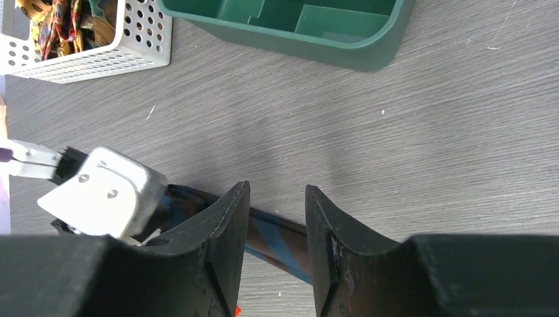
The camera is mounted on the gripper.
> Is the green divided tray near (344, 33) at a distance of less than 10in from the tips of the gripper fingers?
yes
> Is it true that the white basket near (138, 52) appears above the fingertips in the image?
yes
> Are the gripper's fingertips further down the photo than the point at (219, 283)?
no
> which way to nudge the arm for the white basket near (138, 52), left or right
left
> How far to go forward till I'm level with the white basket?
9.1in
